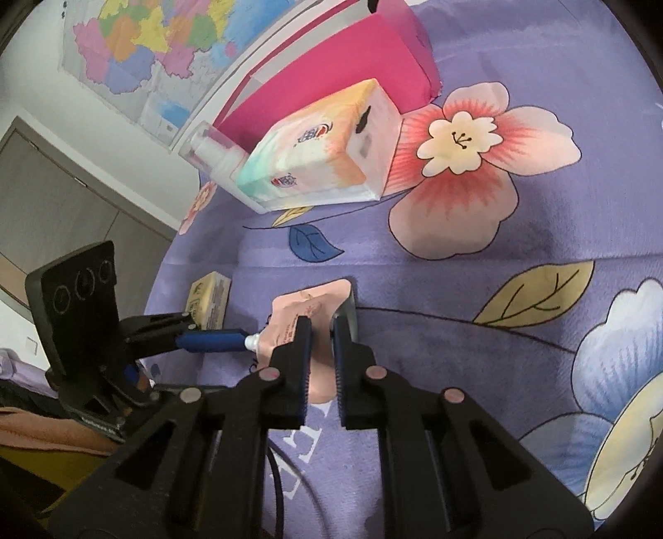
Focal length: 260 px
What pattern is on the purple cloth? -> It has large flowers and leaves printed on it.
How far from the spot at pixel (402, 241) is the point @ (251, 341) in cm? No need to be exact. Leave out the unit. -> 12
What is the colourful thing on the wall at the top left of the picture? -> A map
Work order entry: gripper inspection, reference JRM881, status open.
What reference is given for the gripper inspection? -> JRM881
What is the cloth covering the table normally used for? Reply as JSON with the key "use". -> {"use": "covering and protecting a table"}
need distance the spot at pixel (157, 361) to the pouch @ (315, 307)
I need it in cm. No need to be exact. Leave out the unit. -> 33
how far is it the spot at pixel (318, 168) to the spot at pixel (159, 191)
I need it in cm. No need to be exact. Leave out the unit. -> 127
